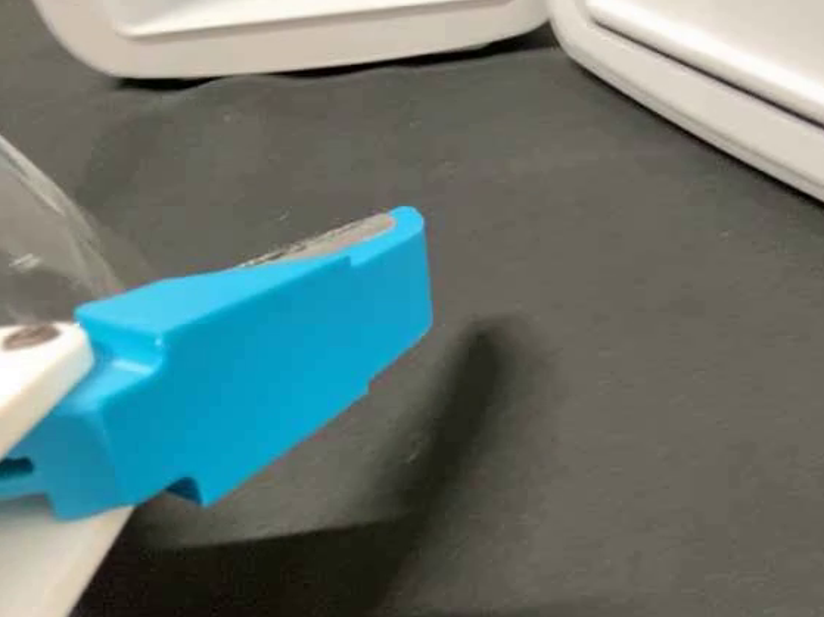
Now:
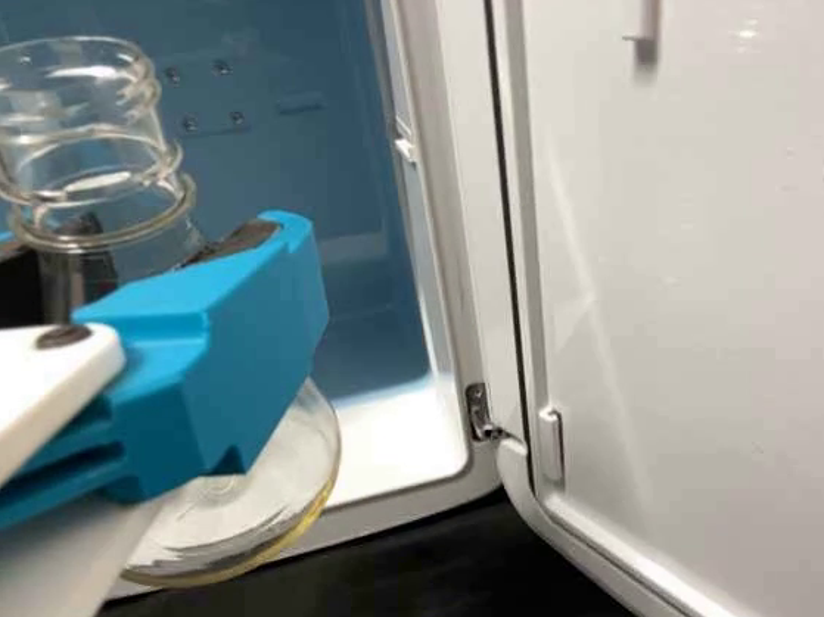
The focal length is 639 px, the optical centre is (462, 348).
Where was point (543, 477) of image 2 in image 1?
out of view
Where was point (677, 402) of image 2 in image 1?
out of view
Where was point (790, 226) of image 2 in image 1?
out of view
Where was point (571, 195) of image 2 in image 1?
out of view
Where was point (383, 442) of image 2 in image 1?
out of view
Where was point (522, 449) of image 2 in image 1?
out of view
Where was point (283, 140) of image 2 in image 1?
out of view
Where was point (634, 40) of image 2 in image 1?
out of view
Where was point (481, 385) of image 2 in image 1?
out of view
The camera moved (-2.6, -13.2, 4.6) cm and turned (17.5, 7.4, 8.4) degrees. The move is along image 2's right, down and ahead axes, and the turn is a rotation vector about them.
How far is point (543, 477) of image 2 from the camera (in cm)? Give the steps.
Same point in image 1: out of view, so can't triangulate
Estimated depth ≈ 28.0 cm
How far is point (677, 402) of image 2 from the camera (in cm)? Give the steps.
Same point in image 1: out of view, so can't triangulate
Estimated depth ≈ 20.3 cm
